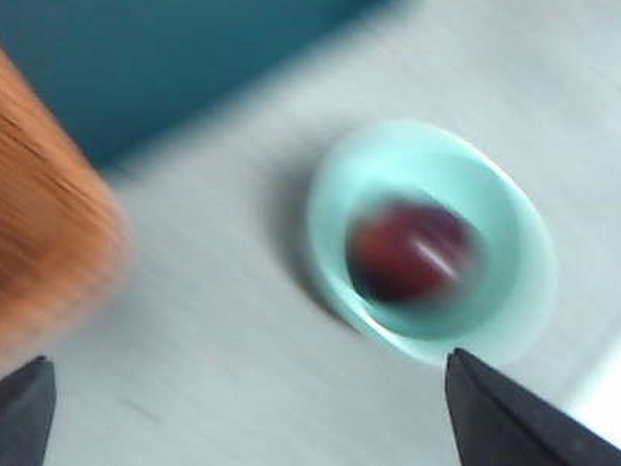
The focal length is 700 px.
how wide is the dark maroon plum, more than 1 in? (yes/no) yes
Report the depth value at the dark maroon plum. approximately 13.7 in
